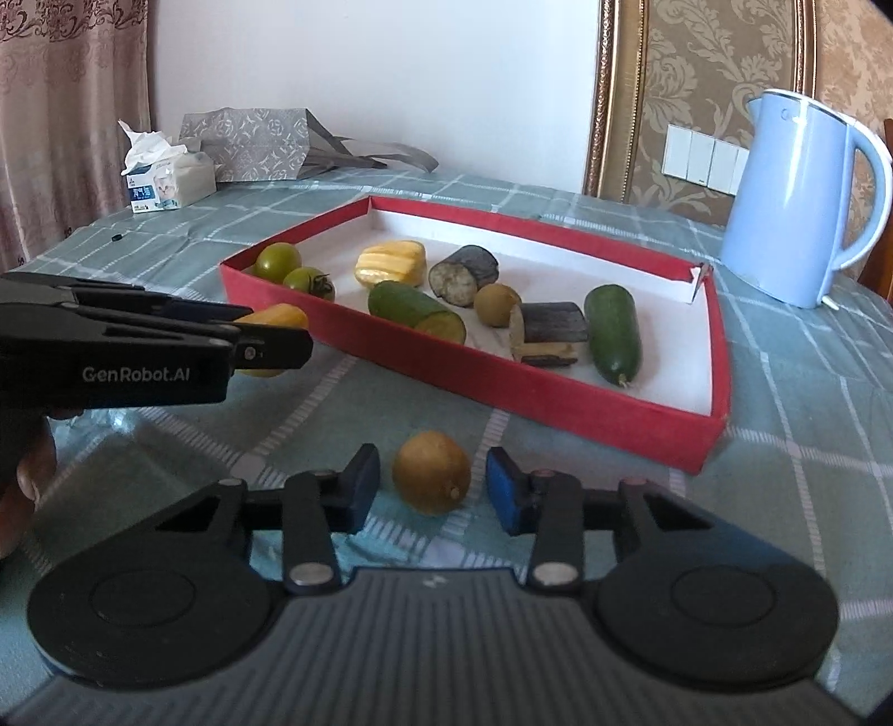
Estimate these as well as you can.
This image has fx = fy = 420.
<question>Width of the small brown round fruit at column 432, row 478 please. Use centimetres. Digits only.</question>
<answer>2.7</answer>
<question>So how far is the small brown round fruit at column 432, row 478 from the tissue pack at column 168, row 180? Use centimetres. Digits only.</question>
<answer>61.2</answer>
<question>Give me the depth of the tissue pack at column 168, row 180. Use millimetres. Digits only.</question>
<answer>486</answer>
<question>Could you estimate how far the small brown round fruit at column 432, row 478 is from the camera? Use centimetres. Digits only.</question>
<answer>12.5</answer>
